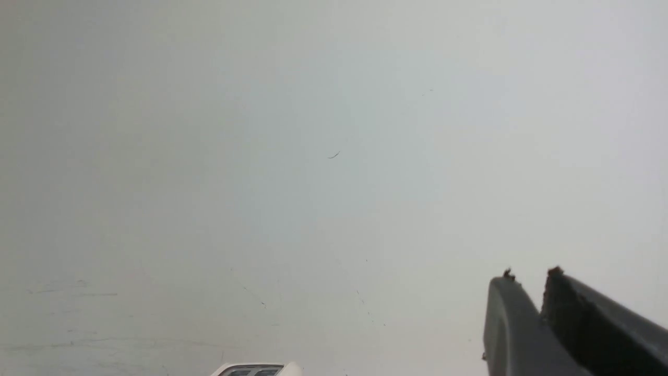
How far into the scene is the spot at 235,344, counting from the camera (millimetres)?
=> The spot at 235,344 sits about 819 millimetres away.
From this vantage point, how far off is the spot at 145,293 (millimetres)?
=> Estimated at 809 millimetres.
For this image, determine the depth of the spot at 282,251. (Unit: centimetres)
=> I'd estimate 77.1 centimetres.
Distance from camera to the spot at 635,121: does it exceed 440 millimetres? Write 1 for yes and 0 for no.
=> 1
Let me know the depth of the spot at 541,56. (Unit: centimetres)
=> Close to 67.3 centimetres.
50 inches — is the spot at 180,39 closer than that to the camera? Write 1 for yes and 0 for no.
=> 1
